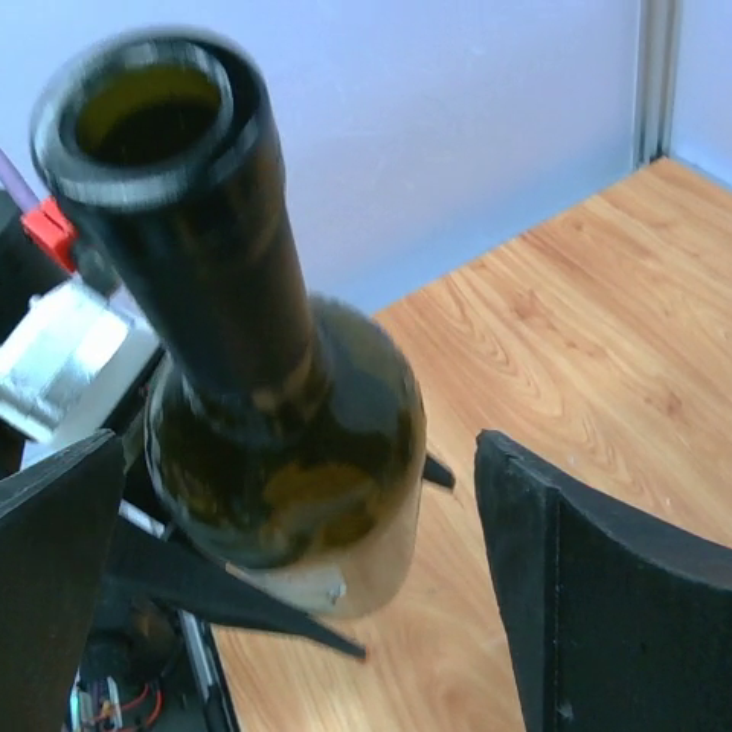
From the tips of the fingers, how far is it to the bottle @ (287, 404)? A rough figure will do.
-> 18 mm
